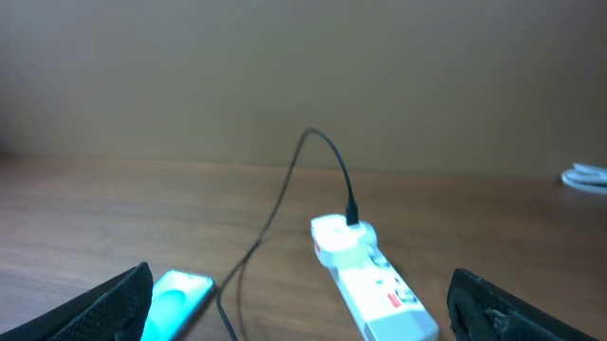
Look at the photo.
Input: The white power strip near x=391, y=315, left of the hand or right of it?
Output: Right.
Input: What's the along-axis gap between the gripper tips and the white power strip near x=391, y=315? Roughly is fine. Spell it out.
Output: One hundred thirty-one millimetres.
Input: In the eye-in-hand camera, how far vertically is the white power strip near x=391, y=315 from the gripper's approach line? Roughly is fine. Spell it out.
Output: One hundred seventy-one millimetres down.
